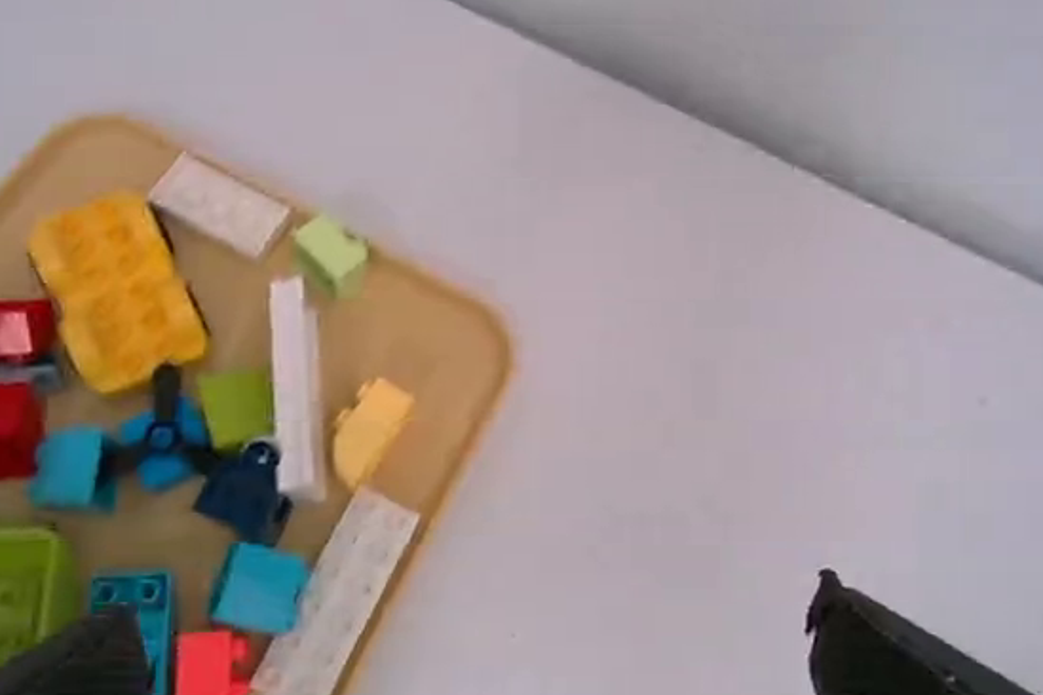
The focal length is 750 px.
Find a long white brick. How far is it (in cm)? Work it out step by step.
Location: (341, 604)
Edges: (306, 588), (369, 621)
Size in pixels = √((369 − 306)² + (621 − 588)²) = 71 px
Physical size ≈ 3.0 cm
Depth = focal length × physical size ÷ size in pixels = 750 × 3.0 ÷ 71 = 31.7 cm
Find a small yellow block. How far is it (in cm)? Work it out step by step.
Location: (369, 430)
Edges: (336, 477), (393, 385)
Size in pixels = √((393 − 336)² + (477 − 385)²) = 108 px
Physical size ≈ 4.8 cm
Depth = focal length × physical size ÷ size in pixels = 750 × 4.8 ÷ 108 = 33.3 cm
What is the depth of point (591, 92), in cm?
45.4
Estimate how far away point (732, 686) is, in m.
0.35
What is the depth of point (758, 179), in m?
0.45
